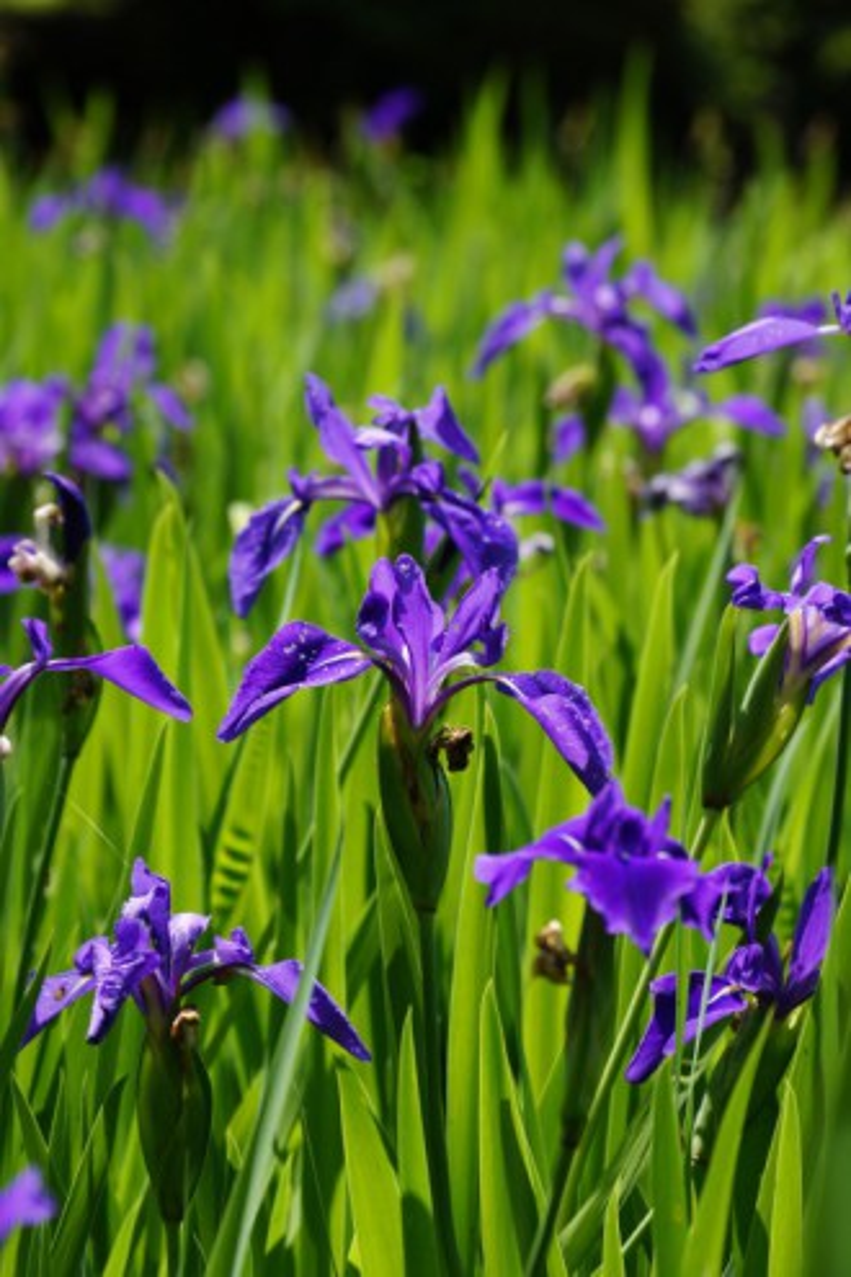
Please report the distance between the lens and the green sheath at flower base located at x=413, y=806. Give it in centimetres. About 67.3 cm from the camera.
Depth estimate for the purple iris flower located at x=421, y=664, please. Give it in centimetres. The purple iris flower located at x=421, y=664 sits about 69.5 cm away.
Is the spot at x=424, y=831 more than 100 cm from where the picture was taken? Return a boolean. false
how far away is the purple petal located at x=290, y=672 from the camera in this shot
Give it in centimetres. 69.4 cm from the camera.
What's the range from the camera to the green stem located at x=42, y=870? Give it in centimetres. Approximately 76.4 cm.
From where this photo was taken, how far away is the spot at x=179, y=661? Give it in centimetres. Roughly 90.4 cm from the viewpoint.
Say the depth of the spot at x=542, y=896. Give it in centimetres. Somewhere near 84.9 cm.
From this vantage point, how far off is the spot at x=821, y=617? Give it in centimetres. Maybe 68.9 cm.
